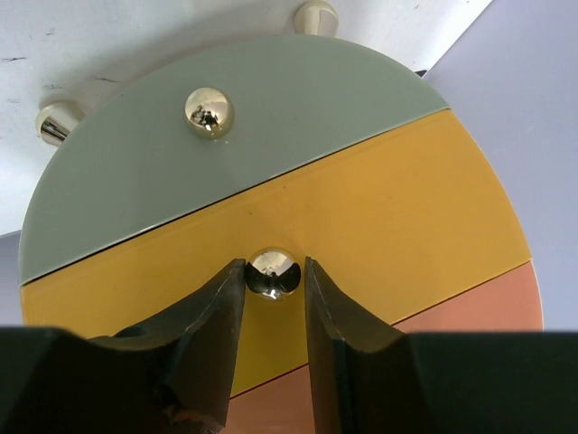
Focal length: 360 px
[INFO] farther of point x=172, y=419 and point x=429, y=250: Point x=429, y=250.
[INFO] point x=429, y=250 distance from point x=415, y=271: 1.1 centimeters.
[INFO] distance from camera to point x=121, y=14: 16.1 centimeters.
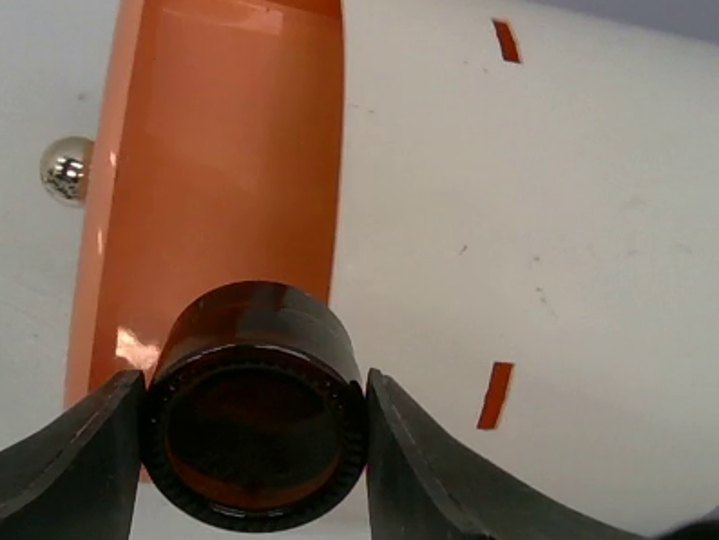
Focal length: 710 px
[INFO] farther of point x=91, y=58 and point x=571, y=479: Point x=91, y=58.
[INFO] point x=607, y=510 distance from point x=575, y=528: 17.6 centimeters.
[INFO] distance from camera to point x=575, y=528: 7.4 centimeters.
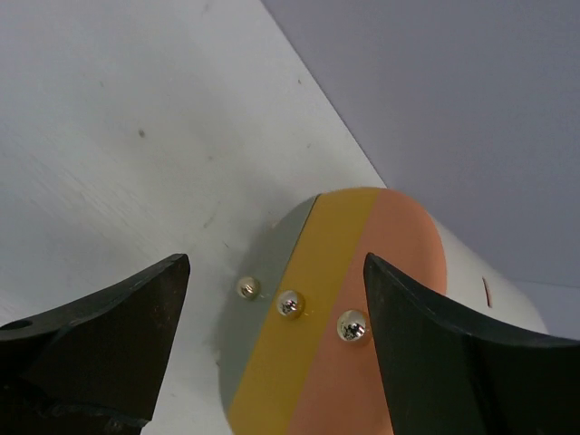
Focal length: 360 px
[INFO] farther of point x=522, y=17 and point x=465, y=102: Point x=465, y=102.
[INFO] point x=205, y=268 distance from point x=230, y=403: 14.1 centimeters.
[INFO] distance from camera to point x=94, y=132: 32.0 centimeters.
